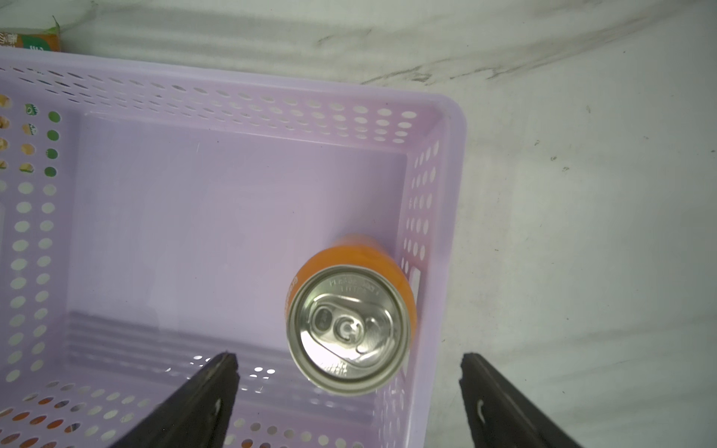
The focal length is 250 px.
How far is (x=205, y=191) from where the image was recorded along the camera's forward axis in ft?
0.750

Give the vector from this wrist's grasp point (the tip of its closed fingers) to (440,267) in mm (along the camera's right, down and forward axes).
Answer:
(49, -28, 43)

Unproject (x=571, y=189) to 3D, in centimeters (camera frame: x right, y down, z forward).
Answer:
(18.4, -2.7, 20.8)

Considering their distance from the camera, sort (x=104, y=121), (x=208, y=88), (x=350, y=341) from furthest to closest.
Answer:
(x=104, y=121) → (x=208, y=88) → (x=350, y=341)

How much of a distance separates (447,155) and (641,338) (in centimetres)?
23.8

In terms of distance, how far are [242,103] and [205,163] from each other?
0.278 ft

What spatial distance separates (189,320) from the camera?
0.768 ft

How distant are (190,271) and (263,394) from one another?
0.125 m

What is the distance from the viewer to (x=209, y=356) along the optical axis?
0.234 m

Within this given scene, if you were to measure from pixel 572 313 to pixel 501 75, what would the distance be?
0.641 ft

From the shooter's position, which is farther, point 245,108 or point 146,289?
point 146,289

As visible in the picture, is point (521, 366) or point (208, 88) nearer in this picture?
point (208, 88)

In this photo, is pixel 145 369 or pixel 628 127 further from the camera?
pixel 145 369

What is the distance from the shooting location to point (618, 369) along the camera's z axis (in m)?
0.210

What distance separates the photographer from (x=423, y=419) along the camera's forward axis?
0.464ft

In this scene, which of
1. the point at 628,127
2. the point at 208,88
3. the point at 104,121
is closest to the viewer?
the point at 208,88

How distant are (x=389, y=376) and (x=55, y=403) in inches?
11.13

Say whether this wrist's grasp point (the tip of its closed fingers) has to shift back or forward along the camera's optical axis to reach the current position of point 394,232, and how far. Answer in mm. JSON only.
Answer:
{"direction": "forward", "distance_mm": 120}

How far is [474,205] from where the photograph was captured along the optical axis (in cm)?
21.4

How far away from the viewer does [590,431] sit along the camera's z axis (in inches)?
8.43

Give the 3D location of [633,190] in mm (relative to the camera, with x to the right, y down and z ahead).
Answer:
(232, -25, 204)

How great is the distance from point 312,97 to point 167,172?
16.9 cm

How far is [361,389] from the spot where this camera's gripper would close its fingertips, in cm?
2.3

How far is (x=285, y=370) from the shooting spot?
0.756 ft

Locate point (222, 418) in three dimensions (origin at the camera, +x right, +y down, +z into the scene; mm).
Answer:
(-44, 62, 86)

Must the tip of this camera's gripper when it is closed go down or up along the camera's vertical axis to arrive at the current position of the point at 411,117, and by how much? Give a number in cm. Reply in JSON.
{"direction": "up", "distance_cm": 11.2}

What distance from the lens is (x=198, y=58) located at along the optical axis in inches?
8.91
